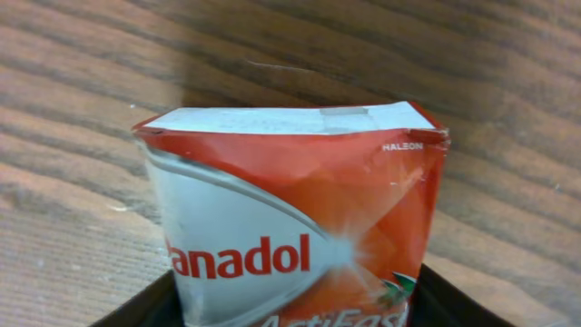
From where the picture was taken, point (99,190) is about 10 cm away.
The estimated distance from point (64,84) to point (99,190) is 4 cm.
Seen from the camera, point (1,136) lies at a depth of 9 cm.
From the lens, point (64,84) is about 9 cm away.
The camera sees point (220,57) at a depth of 9 cm.
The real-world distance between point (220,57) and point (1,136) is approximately 8 cm.
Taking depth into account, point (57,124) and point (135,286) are 7 cm apart.
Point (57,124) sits 9 cm from the camera.
